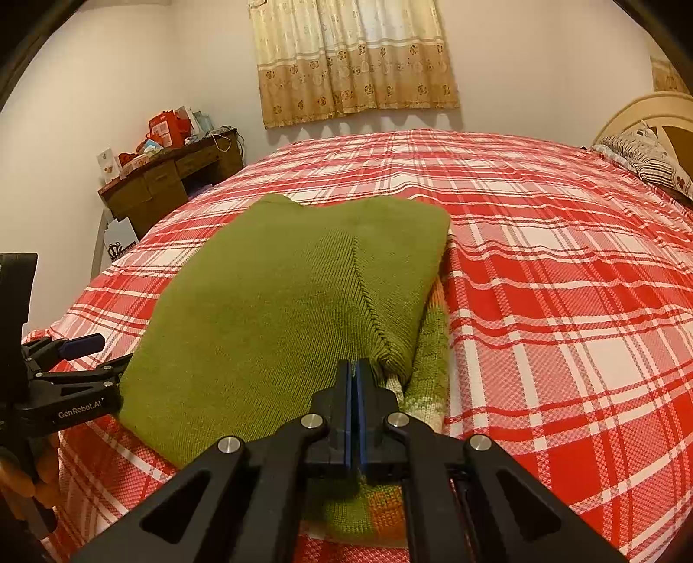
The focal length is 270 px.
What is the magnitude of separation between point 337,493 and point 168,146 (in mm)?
2351

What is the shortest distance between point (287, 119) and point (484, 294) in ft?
7.08

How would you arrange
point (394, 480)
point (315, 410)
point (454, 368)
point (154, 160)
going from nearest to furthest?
point (394, 480) < point (315, 410) < point (454, 368) < point (154, 160)

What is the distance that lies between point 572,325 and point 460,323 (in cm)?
9.1

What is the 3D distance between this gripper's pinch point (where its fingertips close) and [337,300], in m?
0.04

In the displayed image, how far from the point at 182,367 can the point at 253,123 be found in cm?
237.1

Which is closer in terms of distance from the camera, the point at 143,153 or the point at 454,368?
the point at 454,368

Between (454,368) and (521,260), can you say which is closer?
(454,368)

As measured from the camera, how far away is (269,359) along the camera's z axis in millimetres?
126

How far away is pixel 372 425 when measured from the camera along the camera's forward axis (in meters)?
0.07

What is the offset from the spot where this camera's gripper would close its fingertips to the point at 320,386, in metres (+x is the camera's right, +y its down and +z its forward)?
(-0.013, 0.002, -0.017)

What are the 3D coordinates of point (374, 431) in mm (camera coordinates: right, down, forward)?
(7, 39, 71)

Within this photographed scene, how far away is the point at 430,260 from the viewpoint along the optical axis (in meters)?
0.15

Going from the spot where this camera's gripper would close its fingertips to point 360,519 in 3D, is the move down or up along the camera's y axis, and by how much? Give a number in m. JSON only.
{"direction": "down", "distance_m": 0.044}

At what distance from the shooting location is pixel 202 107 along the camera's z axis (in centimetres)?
169.7

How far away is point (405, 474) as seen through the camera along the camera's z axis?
0.201 ft

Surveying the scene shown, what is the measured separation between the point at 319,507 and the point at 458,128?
216.3cm

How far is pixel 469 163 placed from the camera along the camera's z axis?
1.503ft

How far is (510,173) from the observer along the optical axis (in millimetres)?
395

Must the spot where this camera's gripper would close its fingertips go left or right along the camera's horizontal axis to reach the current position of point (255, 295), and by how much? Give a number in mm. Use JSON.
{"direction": "left", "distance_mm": 56}

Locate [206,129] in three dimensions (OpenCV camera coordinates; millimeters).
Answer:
(-1259, -1495, 1752)

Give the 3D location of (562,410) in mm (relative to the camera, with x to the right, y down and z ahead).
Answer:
(112, 59, 97)

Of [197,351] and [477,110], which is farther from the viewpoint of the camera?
[477,110]

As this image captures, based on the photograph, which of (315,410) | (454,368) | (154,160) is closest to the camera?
(315,410)

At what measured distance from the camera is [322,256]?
16.0 centimetres

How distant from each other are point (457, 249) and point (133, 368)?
0.28 metres

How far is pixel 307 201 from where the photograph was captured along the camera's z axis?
37.1 cm
